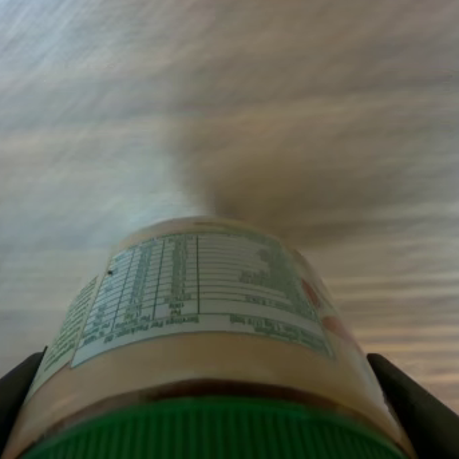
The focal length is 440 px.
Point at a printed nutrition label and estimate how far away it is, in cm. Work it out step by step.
Pixel: (205, 280)
Opposite edges: (94, 300), (302, 292)
Apparent size = √((302 − 94)² + (300 − 292)²) = 208 px
Physical size ≈ 3.9 cm
Distance = focal length × physical size ÷ apparent size = 440 × 3.9 ÷ 208 = 8.2 cm
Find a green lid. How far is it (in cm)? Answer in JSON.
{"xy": [213, 427], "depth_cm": 5.2}
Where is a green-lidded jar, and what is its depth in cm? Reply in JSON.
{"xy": [205, 364], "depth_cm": 5.9}
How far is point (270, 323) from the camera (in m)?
0.068
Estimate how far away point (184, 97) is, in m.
0.123
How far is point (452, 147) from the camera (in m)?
0.118
